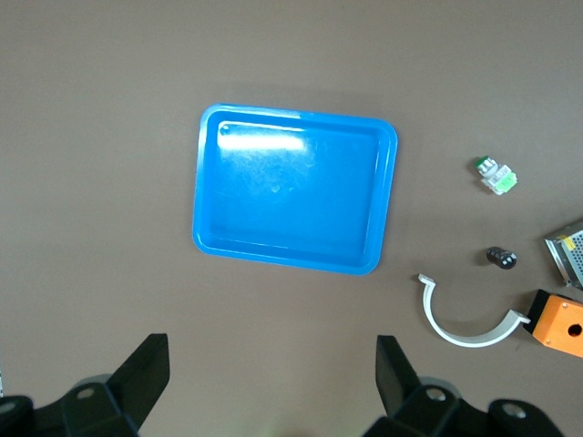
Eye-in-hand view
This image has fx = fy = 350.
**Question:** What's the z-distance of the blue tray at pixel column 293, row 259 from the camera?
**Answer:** 62.2 cm

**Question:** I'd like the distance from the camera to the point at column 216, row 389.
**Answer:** 70.7 cm

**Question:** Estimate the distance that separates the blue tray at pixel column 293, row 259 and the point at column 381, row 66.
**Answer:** 36.0 cm

